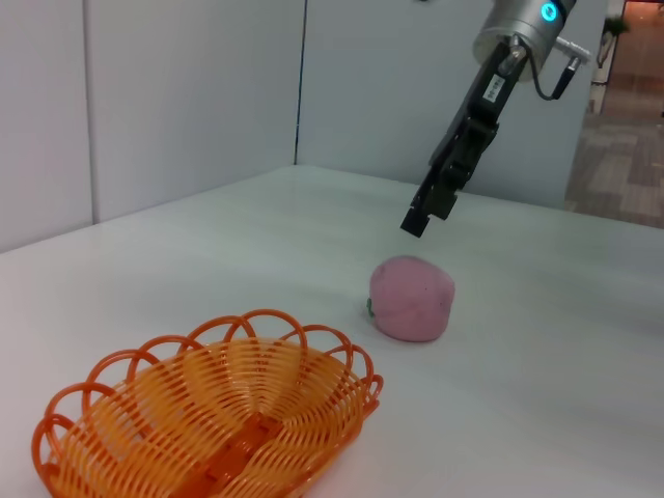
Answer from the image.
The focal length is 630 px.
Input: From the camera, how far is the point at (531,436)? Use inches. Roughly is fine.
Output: Approximately 13 inches.
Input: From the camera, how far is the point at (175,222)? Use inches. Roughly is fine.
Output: Approximately 24 inches.
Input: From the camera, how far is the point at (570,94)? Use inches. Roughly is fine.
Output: Approximately 28 inches.
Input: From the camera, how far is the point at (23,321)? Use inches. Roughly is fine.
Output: Approximately 16 inches.
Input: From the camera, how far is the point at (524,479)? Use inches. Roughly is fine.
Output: Approximately 12 inches.
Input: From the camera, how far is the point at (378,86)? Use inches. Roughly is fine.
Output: Approximately 31 inches.
